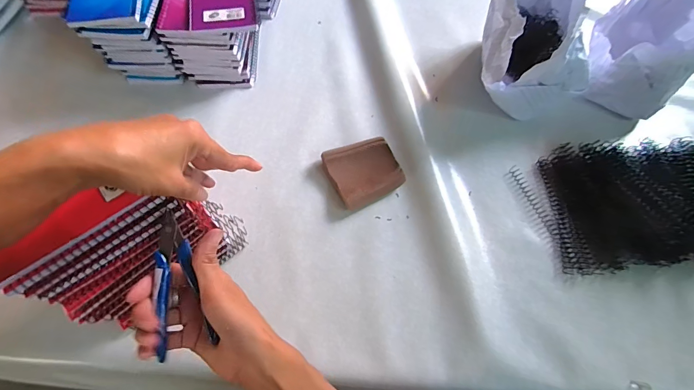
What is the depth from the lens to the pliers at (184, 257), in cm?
30.0
